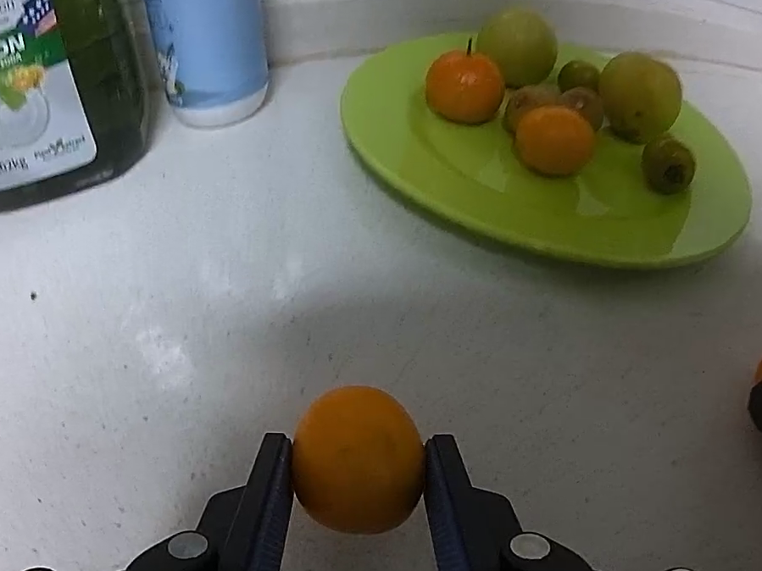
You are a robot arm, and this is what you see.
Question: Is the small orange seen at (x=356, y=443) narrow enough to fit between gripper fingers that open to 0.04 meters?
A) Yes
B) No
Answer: A

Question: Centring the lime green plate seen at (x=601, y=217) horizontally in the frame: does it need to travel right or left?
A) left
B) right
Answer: A

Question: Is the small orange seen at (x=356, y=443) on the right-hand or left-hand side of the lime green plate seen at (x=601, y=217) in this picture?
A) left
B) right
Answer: A

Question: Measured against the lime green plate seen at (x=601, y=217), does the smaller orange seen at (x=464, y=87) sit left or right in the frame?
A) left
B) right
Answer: A

